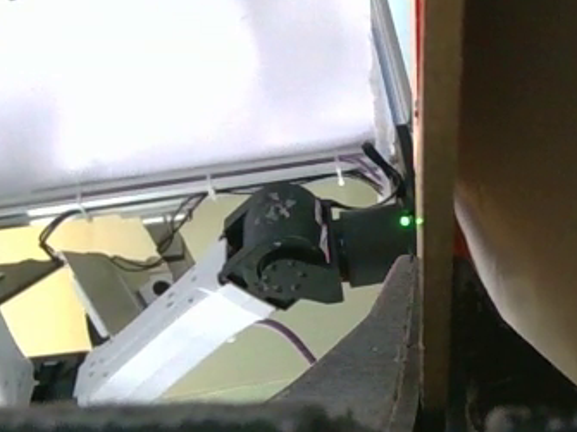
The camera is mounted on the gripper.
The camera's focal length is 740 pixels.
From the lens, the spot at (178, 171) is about 39 in away.
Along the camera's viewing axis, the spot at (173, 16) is 31 in out.
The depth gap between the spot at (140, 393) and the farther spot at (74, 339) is 16 in.
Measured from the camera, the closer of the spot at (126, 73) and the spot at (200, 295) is the spot at (200, 295).
